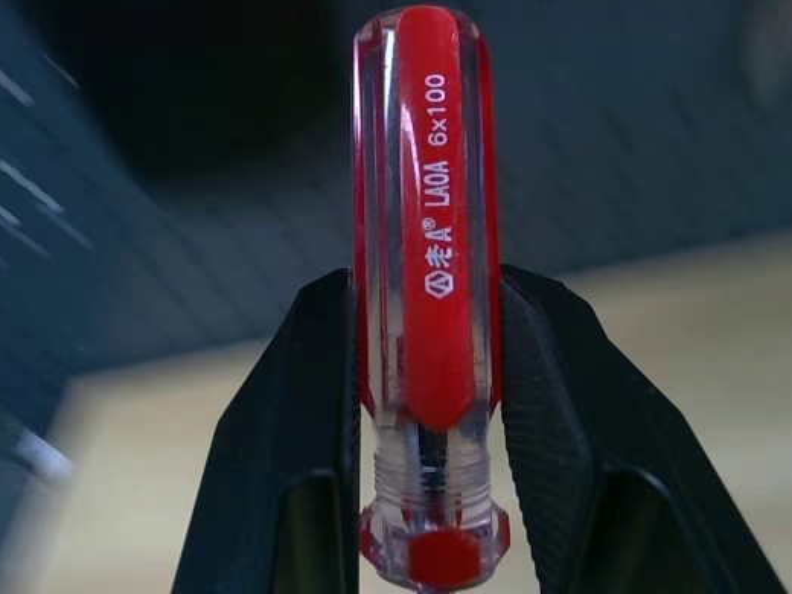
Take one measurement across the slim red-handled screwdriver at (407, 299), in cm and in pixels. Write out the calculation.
True size ≈ 2.1 cm
Opposite edges: (357, 301), (499, 297)
Apparent size = √((499 − 357)² + (301 − 297)²) = 142 px
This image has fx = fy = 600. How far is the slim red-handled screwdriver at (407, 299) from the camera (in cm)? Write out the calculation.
Depth = focal length × true size ÷ apparent size = 600 × 2.1 ÷ 142 = 8.9 cm
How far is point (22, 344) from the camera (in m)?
0.366
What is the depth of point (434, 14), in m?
0.092
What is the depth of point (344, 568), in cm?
6.2
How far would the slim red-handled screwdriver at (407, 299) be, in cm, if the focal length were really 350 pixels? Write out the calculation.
Depth = focal length × true size ÷ apparent size = 350 × 2.1 ÷ 142 = 5.2 cm
